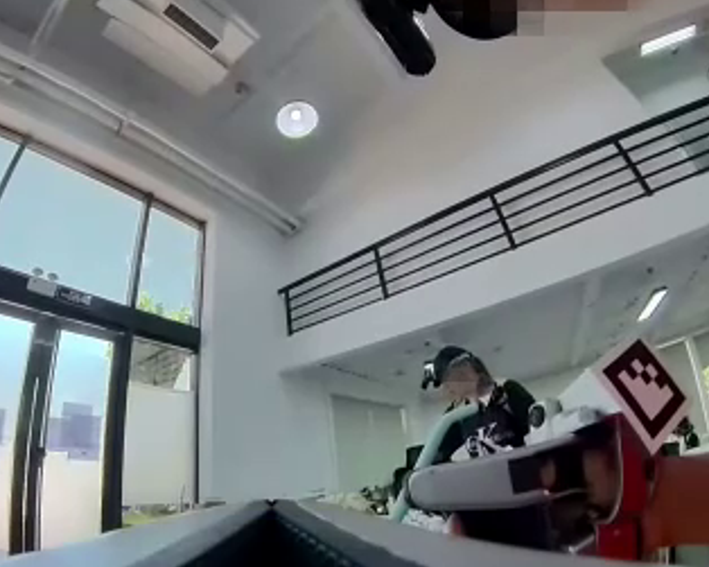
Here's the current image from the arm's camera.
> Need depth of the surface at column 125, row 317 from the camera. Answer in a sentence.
Relative to the camera, the surface at column 125, row 317 sits at a depth of 2976 mm.
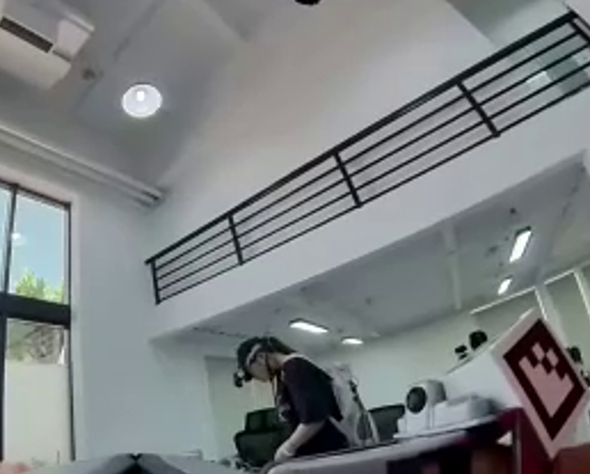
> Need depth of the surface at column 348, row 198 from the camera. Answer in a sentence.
Relative to the camera, the surface at column 348, row 198 sits at a depth of 4033 mm.
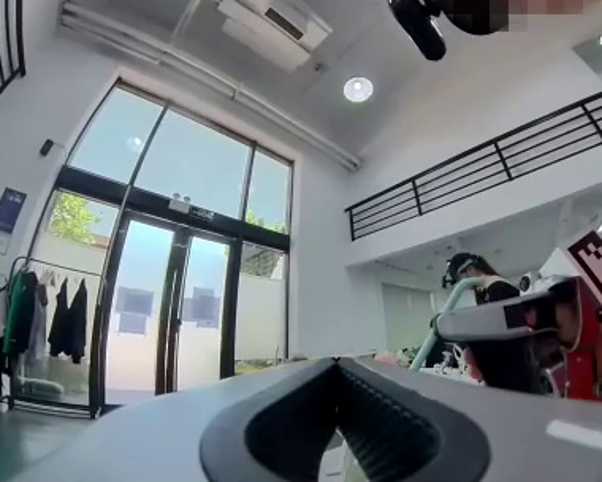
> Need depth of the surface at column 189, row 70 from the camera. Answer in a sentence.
Relative to the camera, the surface at column 189, row 70 sits at a depth of 3174 mm.
